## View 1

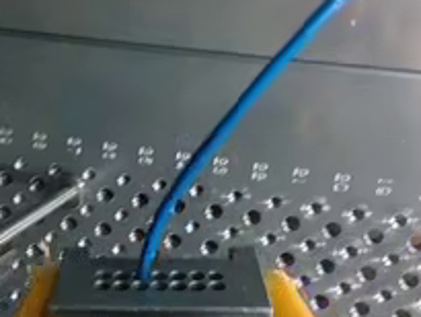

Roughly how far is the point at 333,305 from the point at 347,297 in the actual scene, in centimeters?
0.9 centimeters.

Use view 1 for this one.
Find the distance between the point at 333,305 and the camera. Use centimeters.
32.6 centimeters.

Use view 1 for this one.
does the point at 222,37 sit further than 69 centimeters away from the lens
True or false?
False.

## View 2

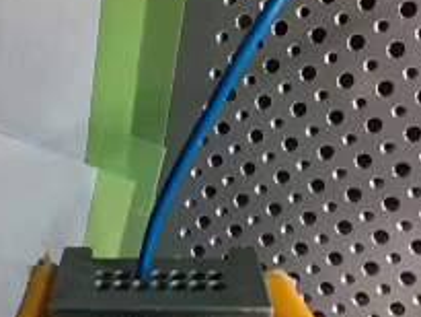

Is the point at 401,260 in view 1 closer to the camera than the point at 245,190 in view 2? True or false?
True.

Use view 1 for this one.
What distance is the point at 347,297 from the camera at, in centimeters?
32.4 centimeters.

